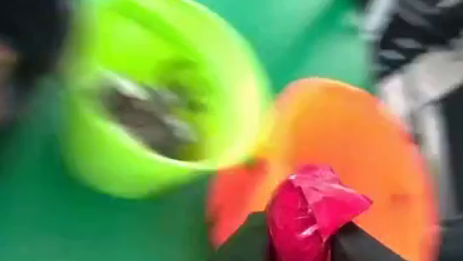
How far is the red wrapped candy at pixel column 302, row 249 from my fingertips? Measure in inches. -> About 0.9 inches.
